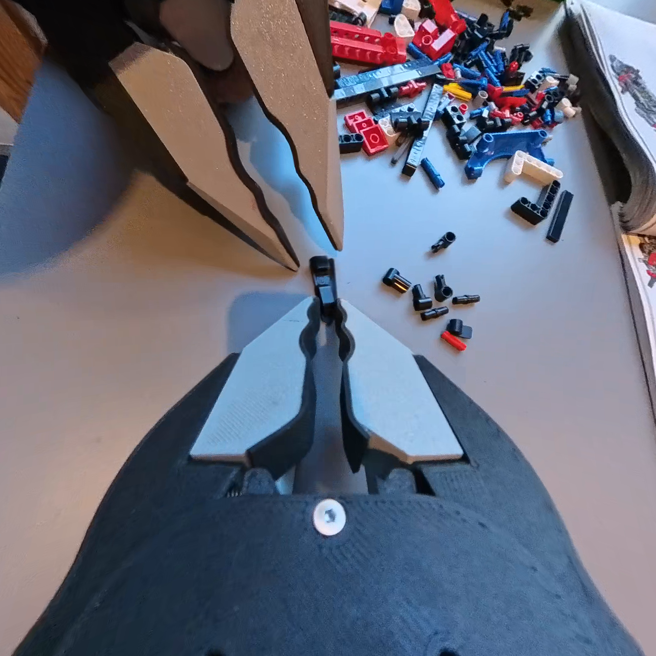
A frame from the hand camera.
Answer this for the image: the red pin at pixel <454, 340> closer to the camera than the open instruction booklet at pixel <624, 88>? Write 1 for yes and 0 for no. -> 1
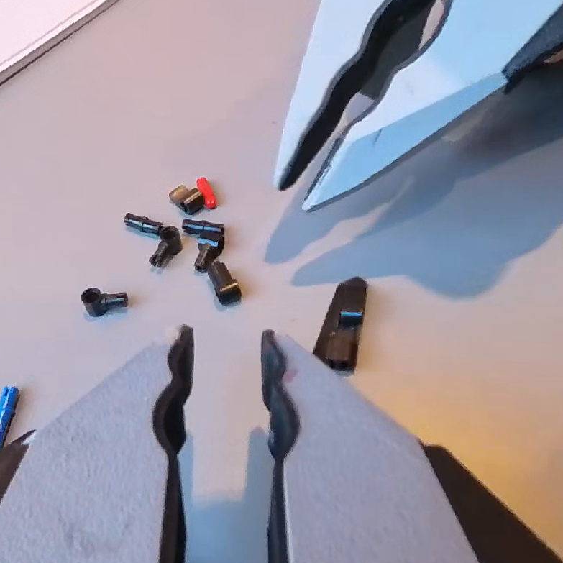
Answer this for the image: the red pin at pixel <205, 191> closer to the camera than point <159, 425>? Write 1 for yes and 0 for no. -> 0
